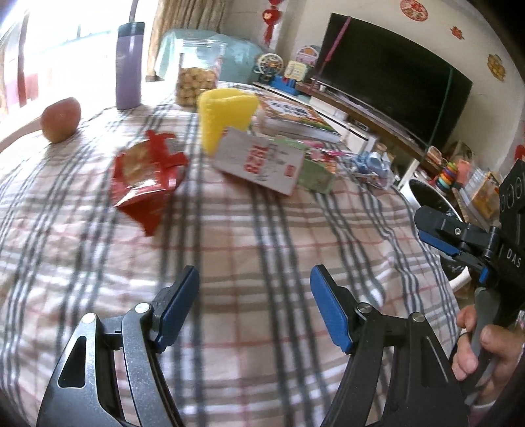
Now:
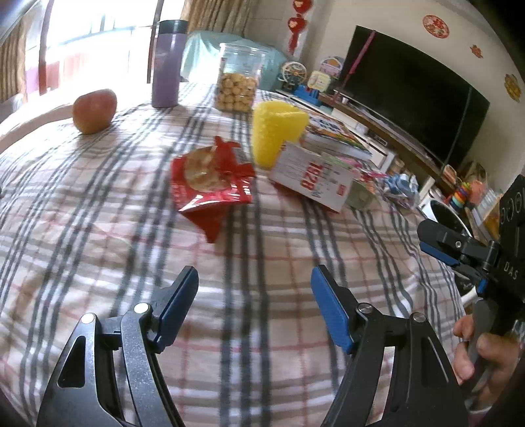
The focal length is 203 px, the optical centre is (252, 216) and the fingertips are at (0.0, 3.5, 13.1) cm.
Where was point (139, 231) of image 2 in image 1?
[87, 229]
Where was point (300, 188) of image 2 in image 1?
[244, 173]
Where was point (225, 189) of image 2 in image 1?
[156, 181]
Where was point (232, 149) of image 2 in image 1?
[164, 140]
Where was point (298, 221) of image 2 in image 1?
[244, 208]
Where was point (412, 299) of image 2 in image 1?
[385, 287]
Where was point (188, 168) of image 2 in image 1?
[127, 164]
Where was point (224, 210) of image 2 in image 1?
[161, 202]
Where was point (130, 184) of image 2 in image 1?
[83, 186]
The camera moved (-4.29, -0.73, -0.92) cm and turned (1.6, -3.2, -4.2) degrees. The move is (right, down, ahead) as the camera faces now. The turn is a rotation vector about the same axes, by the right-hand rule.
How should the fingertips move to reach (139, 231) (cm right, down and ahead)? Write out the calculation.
Same point in image 1: (87, 229)
Lens distortion: too large to triangulate
Depth ~ 15.2 cm
Right of the camera ~ -9.5 cm
Down from the camera ~ 1.3 cm
From the fingertips = (right, down, depth) - fingertips = (-9.5, 1.3, 15.2) - (0.0, 3.5, 13.1) = (-9.5, -2.2, 2.1) cm
Is that point where the fingertips would close? no
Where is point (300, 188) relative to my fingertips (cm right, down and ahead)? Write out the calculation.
Same point in image 1: (244, 173)
Lens distortion: small
With the camera's turn undone = (244, 173) rotated by (-1.6, 3.2, 4.2) degrees = (258, 179)
Parallax in x = 258 - 300 = -42 px
Pixels from centre = 258 - 252 = 6 px
Depth = (focal length * move right - pixels from centre * move ahead) / parallax = (203 * (-4.29) - 6 * (-0.92)) / (-42) = (-870.87 - (-5.52)) / (-42) = -865.35 / (-42) = 20.6 cm
Right of the camera = (x - centre x) * depth / focal length = (300 - 252) * 20.6 / 203 = 4.9 cm
Down from the camera = (y - centre y) * depth / focal length = (188 - 216) * 20.6 / 203 = -2.8 cm
From the fingertips = (right, down, depth) - fingertips = (4.9, -2.8, 20.6) - (0.0, 3.5, 13.1) = (4.9, -6.3, 7.5) cm
Is that point where the fingertips would close? no
